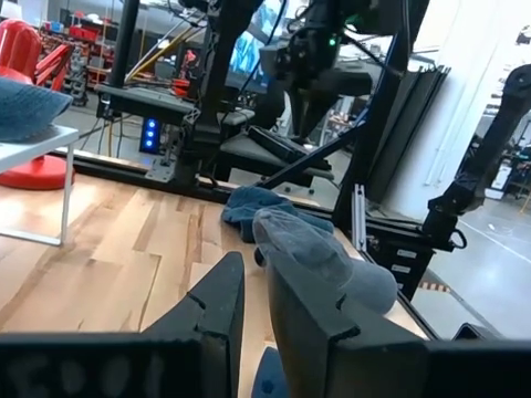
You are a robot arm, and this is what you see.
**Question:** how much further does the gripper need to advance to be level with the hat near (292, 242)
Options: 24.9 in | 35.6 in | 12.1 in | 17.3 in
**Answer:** 12.1 in

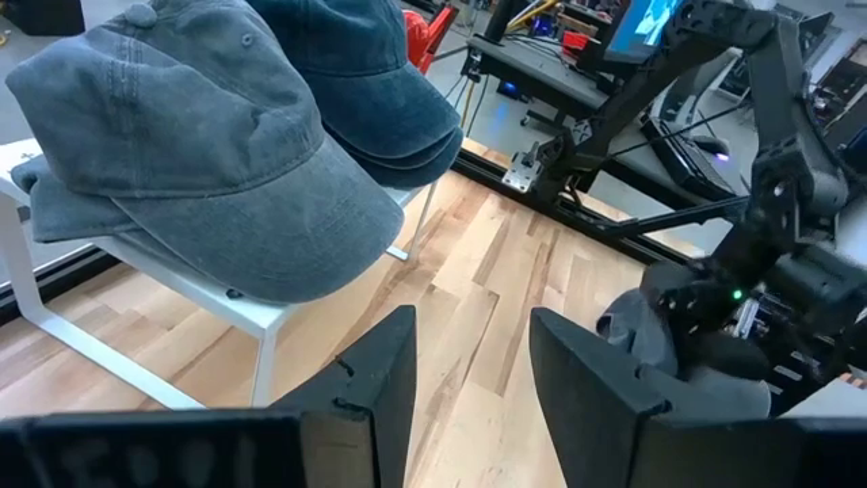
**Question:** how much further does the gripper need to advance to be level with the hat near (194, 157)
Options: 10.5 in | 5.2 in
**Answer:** 5.2 in

